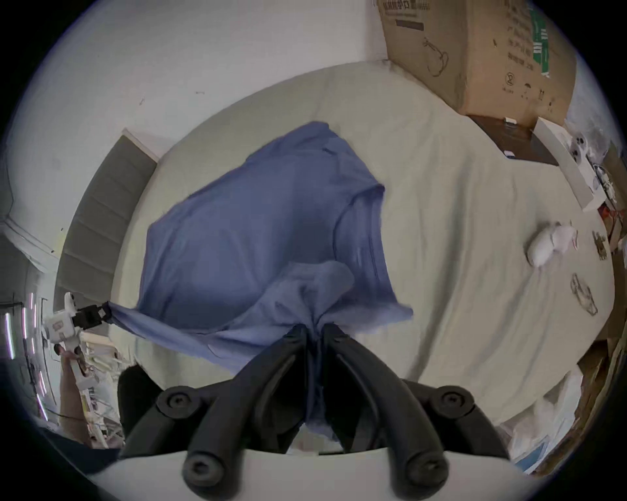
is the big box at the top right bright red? No, the big box at the top right is brown cardboard.
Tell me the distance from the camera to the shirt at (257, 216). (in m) Depth: 0.320 meters.
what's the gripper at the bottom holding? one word Cloth
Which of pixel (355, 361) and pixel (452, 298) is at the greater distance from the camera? Pixel (452, 298) sits farther back.
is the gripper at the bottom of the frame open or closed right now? Closed, or nearly so
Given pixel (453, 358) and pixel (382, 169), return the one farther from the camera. That would be pixel (382, 169).
